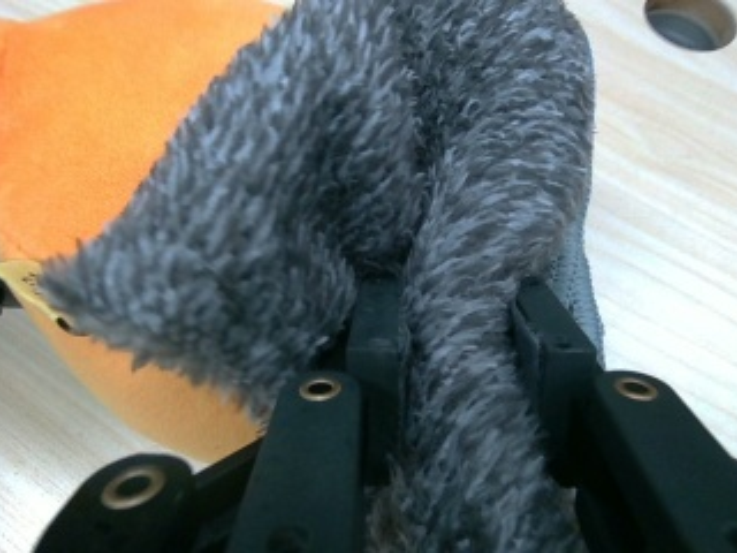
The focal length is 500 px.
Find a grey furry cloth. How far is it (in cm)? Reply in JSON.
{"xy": [378, 155], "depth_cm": 9.2}
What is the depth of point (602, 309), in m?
0.201
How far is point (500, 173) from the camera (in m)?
0.095
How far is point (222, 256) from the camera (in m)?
0.078
